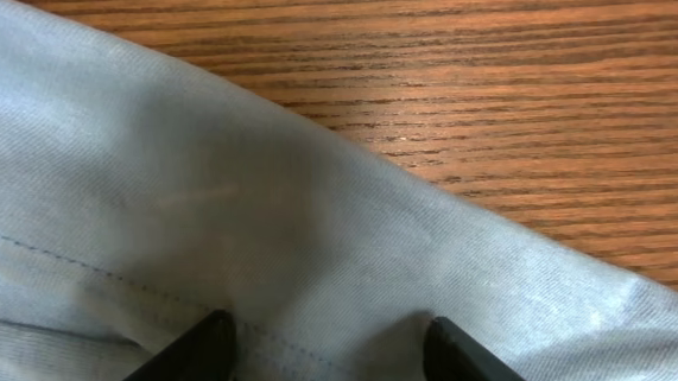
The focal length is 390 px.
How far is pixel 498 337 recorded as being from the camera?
10.3cm

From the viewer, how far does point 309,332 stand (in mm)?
99

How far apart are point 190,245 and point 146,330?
2.4 cm

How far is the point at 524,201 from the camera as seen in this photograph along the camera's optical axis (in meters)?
0.10

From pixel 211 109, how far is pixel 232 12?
0.03 m

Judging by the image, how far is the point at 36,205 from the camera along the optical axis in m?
0.09

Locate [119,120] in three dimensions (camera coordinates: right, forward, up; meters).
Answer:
(-0.054, 0.093, 0.017)

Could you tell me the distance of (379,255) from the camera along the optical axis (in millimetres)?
99

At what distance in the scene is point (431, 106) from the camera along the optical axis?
0.329 feet

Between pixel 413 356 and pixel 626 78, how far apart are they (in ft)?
0.31

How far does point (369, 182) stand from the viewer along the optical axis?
97 mm

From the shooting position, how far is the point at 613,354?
106 millimetres

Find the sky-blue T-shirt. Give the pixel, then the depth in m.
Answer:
(131, 220), 0.095 m

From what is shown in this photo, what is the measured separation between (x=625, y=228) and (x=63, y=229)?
147mm

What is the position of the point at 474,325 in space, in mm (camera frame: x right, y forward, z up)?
(36, 103, -36)
